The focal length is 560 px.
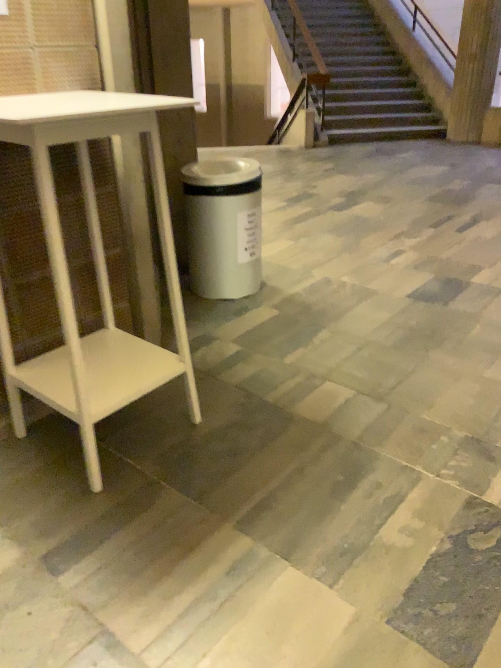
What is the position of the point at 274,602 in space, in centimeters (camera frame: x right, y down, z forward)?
(6, 73, 146)

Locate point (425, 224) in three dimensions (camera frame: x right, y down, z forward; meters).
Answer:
(1.40, -0.82, 4.44)

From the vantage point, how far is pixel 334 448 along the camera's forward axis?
2.03 meters

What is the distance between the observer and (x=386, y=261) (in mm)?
3762

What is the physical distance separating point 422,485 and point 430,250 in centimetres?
244

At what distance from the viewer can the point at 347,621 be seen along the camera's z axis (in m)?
1.41

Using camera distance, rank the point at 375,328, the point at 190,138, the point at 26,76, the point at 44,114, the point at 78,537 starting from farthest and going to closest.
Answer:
1. the point at 190,138
2. the point at 375,328
3. the point at 26,76
4. the point at 78,537
5. the point at 44,114

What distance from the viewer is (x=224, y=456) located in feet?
6.56

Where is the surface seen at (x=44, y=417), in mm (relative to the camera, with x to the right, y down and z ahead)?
(-814, 361, 2207)

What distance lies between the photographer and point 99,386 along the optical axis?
188 centimetres

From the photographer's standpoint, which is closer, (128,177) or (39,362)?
(39,362)

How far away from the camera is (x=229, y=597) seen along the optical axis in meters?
1.48

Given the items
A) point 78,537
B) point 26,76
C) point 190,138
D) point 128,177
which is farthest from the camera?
point 190,138

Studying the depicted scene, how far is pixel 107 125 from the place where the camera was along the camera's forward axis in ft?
5.08

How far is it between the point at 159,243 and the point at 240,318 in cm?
93

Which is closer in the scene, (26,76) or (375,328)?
(26,76)

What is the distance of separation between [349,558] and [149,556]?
58 centimetres

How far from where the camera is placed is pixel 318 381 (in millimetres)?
2439

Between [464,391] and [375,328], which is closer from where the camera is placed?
[464,391]

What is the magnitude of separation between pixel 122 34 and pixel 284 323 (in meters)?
1.54

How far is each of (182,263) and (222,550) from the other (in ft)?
7.27

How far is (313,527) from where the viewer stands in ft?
5.55

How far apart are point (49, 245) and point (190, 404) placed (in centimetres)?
91
